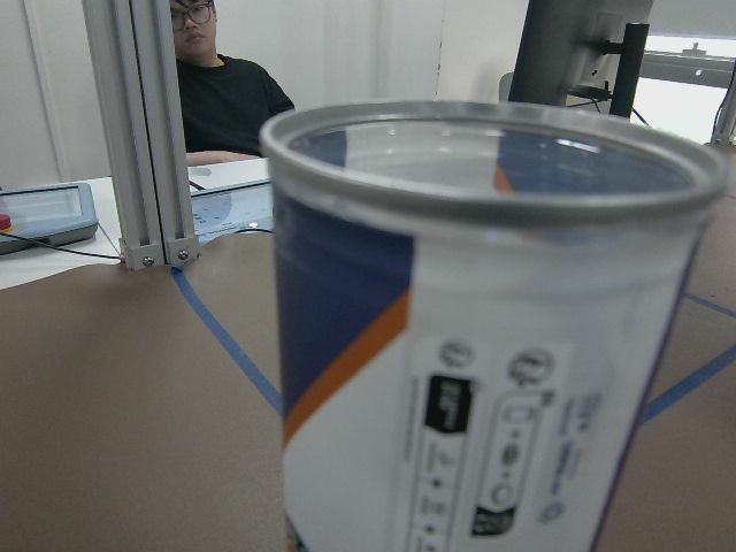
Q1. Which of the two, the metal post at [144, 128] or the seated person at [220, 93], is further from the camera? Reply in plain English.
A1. Measured from the camera, the farther of the metal post at [144, 128] and the seated person at [220, 93] is the seated person.

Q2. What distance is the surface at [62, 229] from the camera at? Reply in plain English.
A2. In this image, the depth of the surface at [62, 229] is roughly 79.2 cm.

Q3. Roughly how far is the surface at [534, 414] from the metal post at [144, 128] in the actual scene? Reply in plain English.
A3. The surface at [534, 414] and the metal post at [144, 128] are 43.0 cm apart.

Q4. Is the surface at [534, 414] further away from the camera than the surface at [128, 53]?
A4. Nope.

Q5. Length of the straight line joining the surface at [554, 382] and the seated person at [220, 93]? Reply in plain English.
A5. The estimated distance from the seated person at [220, 93] to the surface at [554, 382] is 162.9 cm.

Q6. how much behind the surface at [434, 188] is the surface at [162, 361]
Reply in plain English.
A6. The distance from the camera to the surface at [162, 361] exceeds that to the surface at [434, 188] by 27.7 cm.

